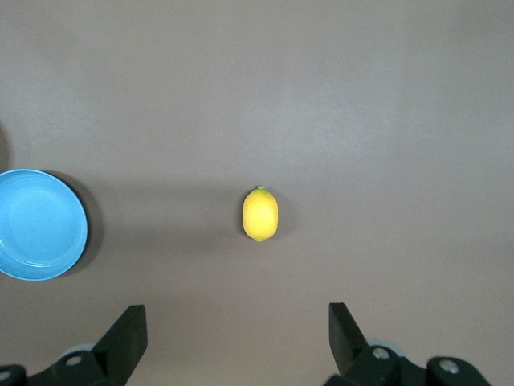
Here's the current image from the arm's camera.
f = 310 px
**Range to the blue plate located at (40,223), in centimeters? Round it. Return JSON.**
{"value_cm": 55}

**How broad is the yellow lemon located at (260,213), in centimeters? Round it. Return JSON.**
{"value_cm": 6}

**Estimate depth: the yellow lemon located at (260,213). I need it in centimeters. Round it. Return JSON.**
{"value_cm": 50}

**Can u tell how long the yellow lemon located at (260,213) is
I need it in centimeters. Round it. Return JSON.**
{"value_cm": 9}

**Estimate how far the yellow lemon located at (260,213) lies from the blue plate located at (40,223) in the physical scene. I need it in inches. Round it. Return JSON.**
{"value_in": 16}

